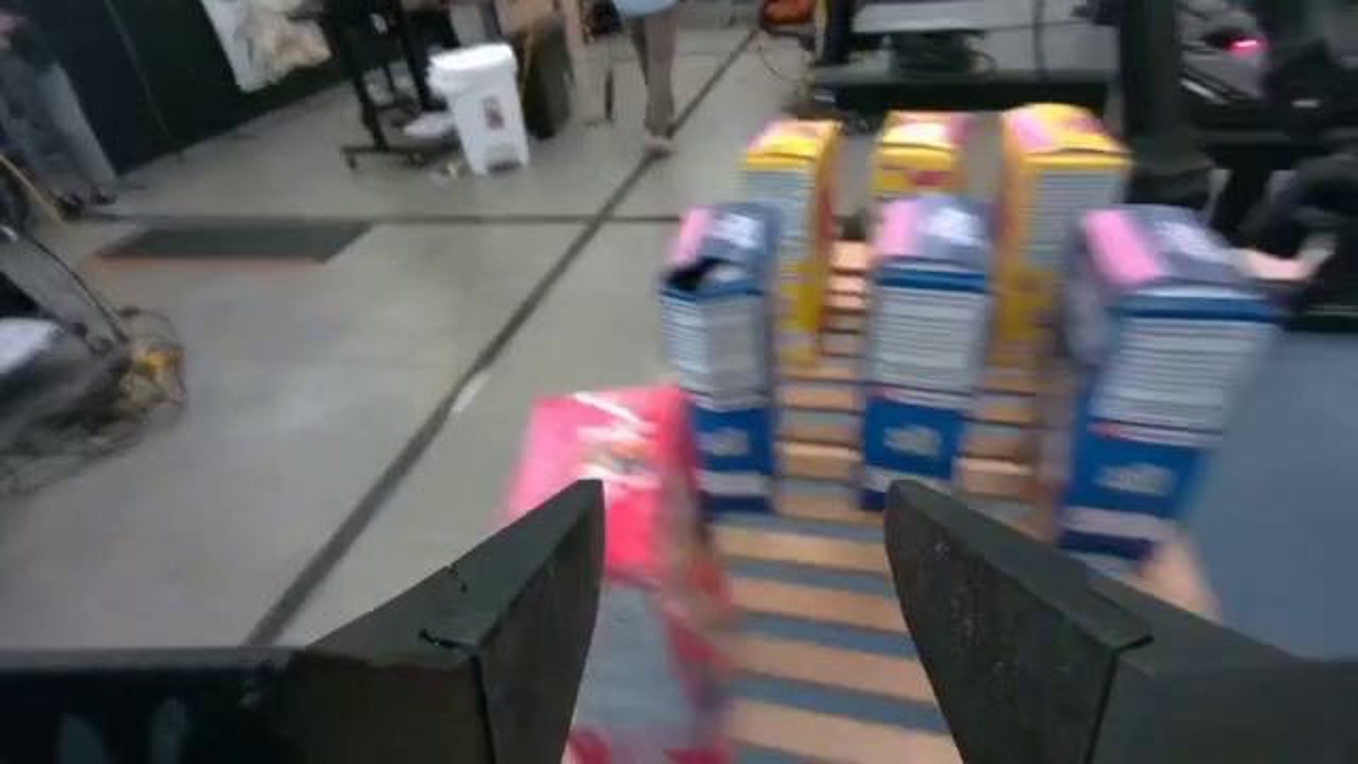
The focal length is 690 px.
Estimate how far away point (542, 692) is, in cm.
7.6
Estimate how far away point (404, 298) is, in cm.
273.2
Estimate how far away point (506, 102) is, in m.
3.67
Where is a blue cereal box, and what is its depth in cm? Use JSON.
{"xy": [718, 289], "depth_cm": 24.6}
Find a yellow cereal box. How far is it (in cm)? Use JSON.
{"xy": [917, 158], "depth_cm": 33.5}
